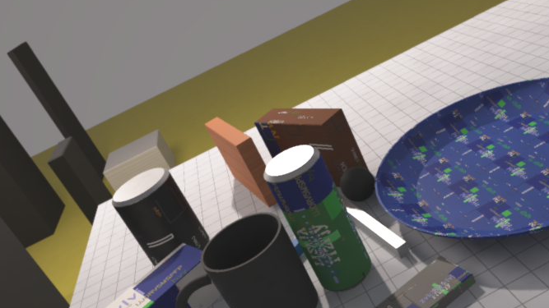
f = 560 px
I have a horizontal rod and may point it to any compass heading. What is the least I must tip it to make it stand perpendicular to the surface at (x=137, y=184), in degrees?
about 90 degrees

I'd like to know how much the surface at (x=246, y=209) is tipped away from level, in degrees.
about 0 degrees

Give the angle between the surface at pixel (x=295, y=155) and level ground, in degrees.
about 0 degrees

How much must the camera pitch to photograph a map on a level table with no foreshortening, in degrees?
about 68 degrees

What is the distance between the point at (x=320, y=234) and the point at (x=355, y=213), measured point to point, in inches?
about 5 inches

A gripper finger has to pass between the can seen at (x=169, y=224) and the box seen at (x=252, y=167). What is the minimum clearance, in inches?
about 3 inches

